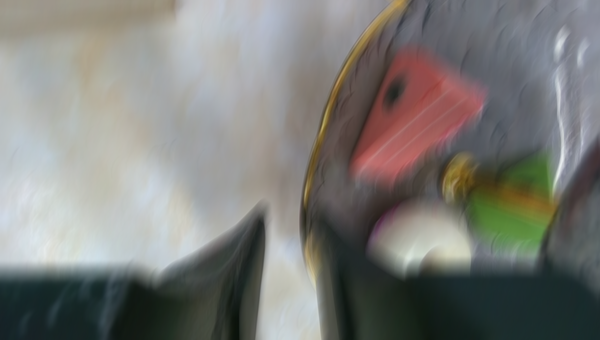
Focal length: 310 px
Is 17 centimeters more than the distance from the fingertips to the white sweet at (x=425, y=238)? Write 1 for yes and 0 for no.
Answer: 1
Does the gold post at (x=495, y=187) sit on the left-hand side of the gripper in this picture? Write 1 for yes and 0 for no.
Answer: 0
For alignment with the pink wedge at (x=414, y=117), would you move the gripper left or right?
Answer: right
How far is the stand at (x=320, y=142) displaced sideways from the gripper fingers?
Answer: 1.6 centimeters to the right
